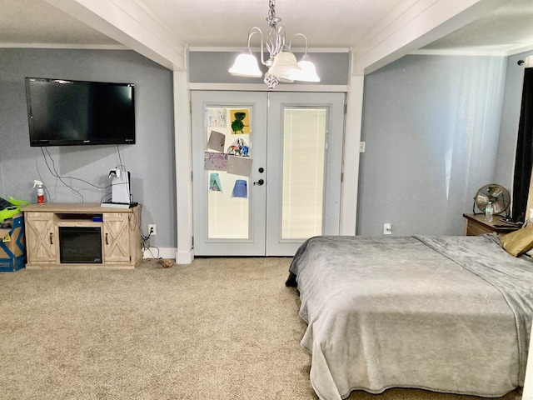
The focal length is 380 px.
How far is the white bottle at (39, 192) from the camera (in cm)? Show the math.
Edges: (37, 180), (40, 204)
Physical span: about 27.2 cm
Span in the image = sqrt((40 - 37)^2 + (204 - 180)^2) = 24 px
Distance from the camera = focal length * physical span / span in the image = 380 * 27.2 / 24 = 430.7 cm
